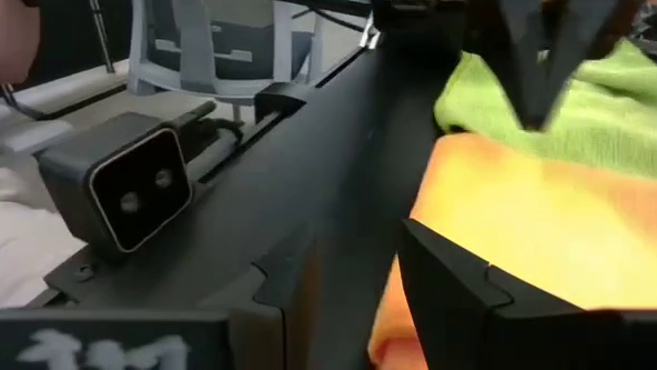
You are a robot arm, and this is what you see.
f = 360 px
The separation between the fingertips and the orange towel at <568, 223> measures 11.9cm.
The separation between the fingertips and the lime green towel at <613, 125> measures 23.3cm.
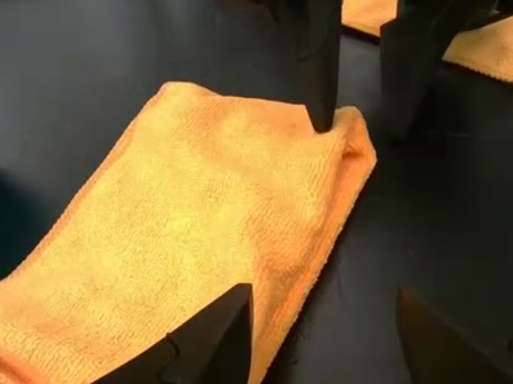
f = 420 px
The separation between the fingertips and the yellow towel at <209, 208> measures 11.2cm.
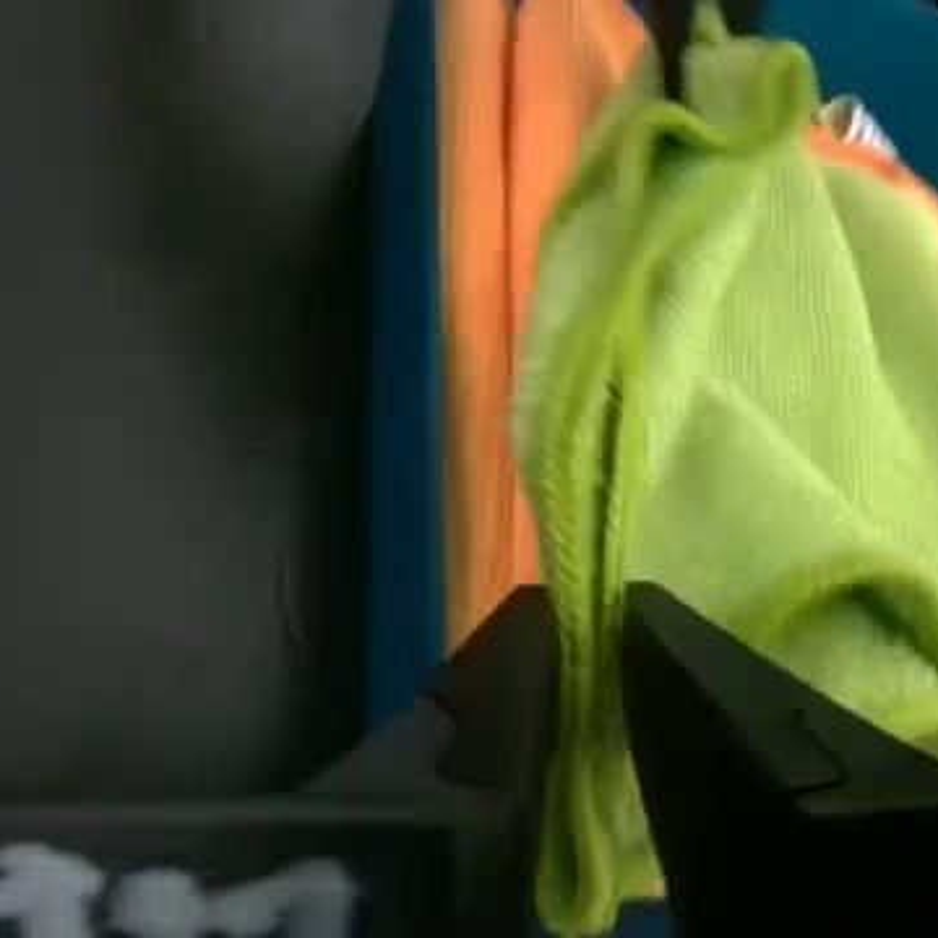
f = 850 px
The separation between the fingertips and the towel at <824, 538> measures 3.8cm.
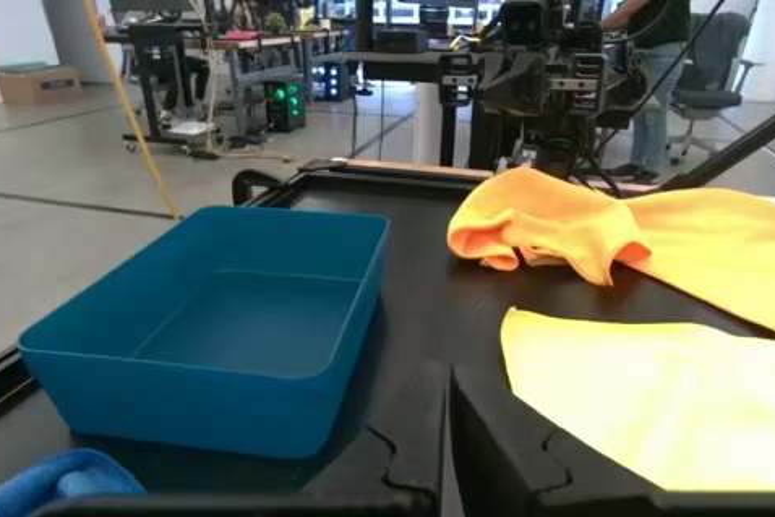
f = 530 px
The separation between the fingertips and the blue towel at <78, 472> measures 25.7cm.
